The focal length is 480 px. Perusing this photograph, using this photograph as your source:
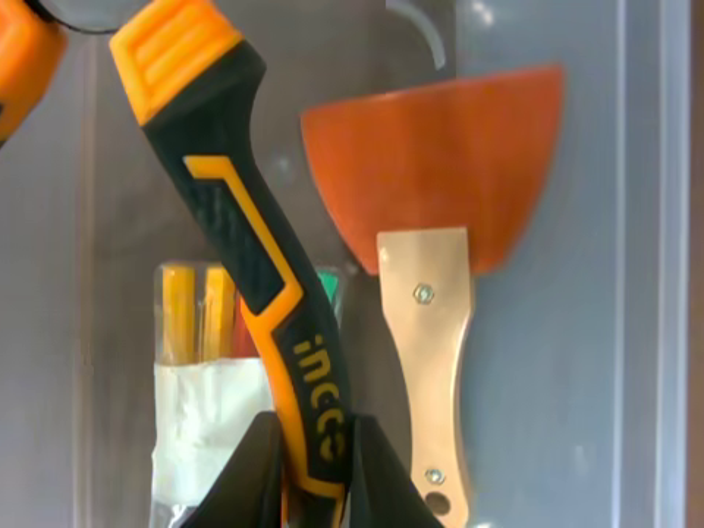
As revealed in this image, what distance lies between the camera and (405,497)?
6.2cm

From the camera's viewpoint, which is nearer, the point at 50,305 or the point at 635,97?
the point at 50,305

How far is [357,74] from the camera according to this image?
214 mm

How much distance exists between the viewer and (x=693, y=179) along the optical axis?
0.27 metres

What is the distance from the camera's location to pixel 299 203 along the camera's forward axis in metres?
0.21

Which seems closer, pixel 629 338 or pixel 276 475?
pixel 276 475

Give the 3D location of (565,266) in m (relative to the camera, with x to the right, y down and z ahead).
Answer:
(0.105, 0.001, 0.245)

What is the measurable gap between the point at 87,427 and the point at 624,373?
25.8cm

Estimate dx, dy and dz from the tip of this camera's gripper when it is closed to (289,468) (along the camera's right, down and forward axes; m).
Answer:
(-0.003, 0.003, -0.009)

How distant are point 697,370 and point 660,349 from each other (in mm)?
27

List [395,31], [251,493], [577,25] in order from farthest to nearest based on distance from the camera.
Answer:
1. [577,25]
2. [395,31]
3. [251,493]

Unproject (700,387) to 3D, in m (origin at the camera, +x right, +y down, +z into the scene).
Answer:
(0.188, 0.067, 0.273)

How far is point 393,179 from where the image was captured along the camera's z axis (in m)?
0.20

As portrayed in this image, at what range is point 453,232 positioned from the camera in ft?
0.65

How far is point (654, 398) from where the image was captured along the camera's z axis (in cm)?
26.4

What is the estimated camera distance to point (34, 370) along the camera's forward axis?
0.584 ft

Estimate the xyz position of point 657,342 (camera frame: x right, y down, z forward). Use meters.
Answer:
(0.161, 0.041, 0.265)

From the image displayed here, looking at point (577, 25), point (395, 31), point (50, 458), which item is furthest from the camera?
point (577, 25)

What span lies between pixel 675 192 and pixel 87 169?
29.3cm

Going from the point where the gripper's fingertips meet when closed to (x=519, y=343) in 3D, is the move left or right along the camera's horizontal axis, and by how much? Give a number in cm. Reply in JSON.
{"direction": "right", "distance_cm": 8.8}

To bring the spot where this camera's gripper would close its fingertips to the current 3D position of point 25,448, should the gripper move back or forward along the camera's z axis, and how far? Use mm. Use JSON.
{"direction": "forward", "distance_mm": 80}

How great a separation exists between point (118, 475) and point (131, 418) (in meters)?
0.02

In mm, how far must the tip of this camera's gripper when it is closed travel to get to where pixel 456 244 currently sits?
122

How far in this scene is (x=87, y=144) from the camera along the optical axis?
18.2 cm

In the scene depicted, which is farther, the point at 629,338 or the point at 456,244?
the point at 629,338

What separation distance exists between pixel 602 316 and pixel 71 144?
0.854 ft

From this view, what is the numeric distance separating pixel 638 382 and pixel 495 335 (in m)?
0.09
